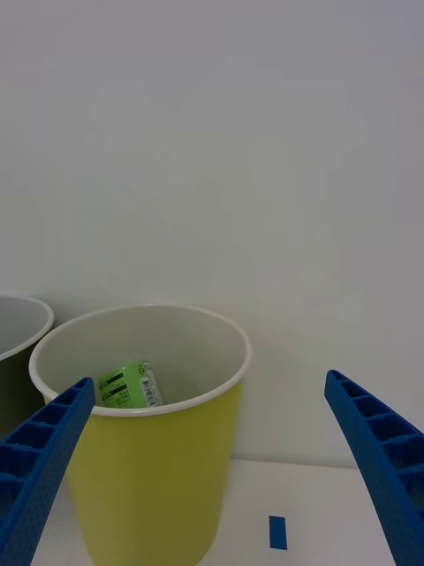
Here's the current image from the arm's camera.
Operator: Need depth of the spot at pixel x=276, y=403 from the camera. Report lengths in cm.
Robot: Depth: 47.1 cm.
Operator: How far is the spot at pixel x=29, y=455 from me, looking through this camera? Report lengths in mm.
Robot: Maybe 100 mm.
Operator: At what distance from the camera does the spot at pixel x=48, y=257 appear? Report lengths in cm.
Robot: That's 43.4 cm.
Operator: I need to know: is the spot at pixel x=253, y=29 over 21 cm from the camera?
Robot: Yes
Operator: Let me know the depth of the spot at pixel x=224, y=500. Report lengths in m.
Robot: Close to 0.436 m.
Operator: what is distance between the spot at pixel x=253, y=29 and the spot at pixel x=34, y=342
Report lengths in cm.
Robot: ~37.3 cm
